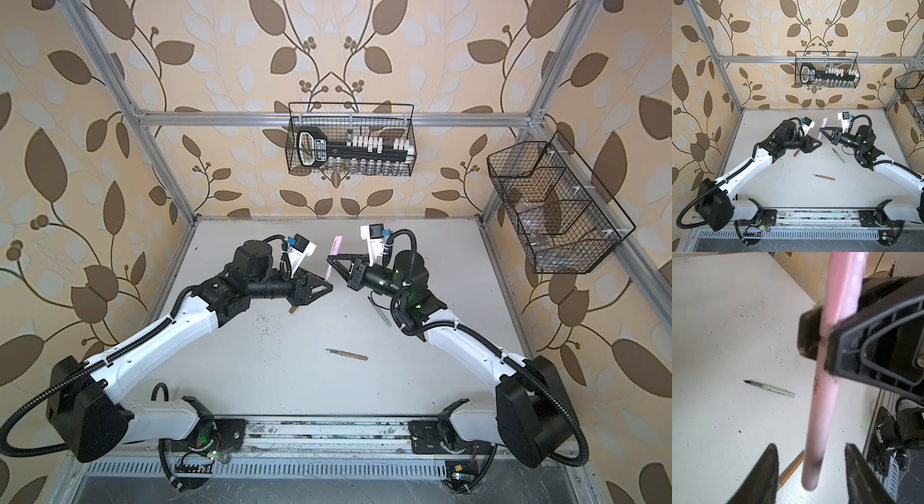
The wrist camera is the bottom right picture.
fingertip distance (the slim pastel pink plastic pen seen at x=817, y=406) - 4.3 centimeters.
